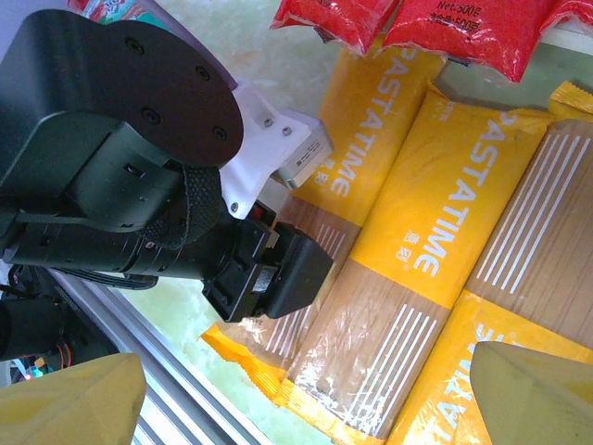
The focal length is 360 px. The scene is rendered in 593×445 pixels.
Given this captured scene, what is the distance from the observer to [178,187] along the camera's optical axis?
0.128m

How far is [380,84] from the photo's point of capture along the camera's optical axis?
288mm

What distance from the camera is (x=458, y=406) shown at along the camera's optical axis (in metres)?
0.234

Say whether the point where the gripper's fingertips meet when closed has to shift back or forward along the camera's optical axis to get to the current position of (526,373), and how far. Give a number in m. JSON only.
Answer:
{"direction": "back", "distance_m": 0.022}

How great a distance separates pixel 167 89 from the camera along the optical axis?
11.4cm

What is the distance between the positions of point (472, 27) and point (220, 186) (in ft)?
0.564

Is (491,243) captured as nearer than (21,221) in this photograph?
No

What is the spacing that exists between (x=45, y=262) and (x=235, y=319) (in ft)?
0.335

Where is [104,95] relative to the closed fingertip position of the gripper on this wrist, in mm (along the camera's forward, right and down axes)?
(4, -55, -71)

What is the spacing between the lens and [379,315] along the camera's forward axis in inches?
10.26

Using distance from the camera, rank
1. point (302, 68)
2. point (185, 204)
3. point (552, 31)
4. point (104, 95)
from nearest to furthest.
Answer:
1. point (104, 95)
2. point (185, 204)
3. point (552, 31)
4. point (302, 68)

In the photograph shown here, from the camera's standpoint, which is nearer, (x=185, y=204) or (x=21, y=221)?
(x=21, y=221)

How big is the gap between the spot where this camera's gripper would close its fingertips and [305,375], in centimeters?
20.1

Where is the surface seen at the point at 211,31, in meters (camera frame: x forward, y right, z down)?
(0.394, -0.096, -0.210)

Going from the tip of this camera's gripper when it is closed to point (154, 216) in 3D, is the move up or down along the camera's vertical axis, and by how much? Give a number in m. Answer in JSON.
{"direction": "up", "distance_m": 0.039}

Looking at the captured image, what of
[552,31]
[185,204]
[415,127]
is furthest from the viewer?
[415,127]

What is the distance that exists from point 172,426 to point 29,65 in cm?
34.8

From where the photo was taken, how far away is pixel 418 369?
0.251 meters

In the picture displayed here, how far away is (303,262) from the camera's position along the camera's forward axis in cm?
22.4

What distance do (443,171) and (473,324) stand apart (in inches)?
4.19

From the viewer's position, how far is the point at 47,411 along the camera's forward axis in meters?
0.064

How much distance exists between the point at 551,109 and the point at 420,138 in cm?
8.7

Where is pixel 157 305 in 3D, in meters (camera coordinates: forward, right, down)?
(0.369, -0.146, 0.084)

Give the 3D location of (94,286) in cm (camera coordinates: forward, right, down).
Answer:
(41.9, -24.0, 7.5)

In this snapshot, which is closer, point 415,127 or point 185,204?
point 185,204

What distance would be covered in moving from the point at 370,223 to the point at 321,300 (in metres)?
0.072

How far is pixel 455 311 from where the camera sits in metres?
0.247
